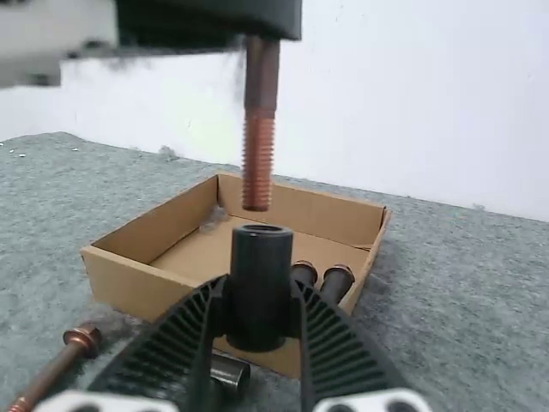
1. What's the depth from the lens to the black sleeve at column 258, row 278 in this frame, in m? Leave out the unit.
0.111
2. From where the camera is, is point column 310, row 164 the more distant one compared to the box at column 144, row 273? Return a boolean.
True
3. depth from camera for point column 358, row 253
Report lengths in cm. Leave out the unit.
30.5
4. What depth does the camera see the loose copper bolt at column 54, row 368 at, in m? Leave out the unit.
0.185
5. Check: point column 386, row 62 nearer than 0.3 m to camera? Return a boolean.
False
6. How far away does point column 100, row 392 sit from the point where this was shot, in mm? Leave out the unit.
70
